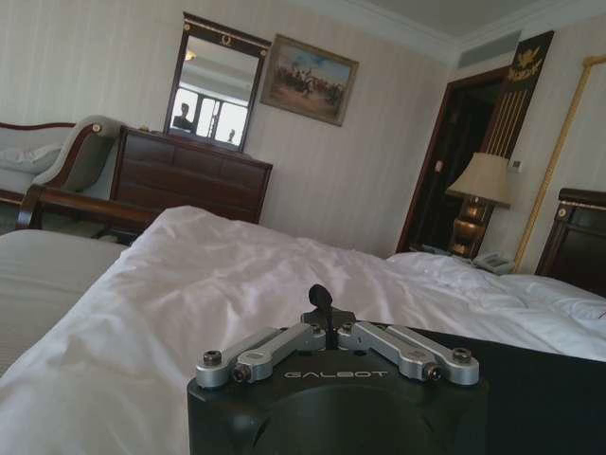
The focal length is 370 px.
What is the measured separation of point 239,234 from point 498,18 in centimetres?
305.3

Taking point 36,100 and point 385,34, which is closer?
point 36,100

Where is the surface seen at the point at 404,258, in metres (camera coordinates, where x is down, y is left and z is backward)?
(0.129, -0.499, -1.873)

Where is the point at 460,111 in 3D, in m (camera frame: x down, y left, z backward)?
(-1.181, -1.516, -3.630)

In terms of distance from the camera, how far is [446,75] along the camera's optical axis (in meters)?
3.72

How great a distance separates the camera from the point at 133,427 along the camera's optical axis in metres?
0.34

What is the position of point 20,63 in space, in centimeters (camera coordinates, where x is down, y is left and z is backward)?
(-132.4, 223.7, -291.6)

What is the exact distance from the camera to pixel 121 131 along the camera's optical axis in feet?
9.04

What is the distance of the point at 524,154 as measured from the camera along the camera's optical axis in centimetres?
260.2

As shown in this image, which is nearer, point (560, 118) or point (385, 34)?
point (560, 118)

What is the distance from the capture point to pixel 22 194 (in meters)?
2.48

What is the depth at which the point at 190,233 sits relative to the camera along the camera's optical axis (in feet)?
3.69

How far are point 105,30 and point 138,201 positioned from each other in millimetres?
1429

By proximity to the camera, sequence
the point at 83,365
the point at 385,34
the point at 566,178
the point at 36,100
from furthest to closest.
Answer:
the point at 385,34
the point at 36,100
the point at 566,178
the point at 83,365

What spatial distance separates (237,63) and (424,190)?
7.029 feet

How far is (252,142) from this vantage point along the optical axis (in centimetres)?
345.4

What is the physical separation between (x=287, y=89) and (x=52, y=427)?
3432 millimetres

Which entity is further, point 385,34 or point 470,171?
point 385,34

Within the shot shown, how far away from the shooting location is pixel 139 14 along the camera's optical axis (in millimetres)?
3026

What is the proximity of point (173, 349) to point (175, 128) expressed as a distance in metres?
3.08

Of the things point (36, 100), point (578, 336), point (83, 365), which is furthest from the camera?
point (36, 100)

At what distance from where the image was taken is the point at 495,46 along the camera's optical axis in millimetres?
3144

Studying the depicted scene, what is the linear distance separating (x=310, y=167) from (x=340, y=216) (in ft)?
1.93
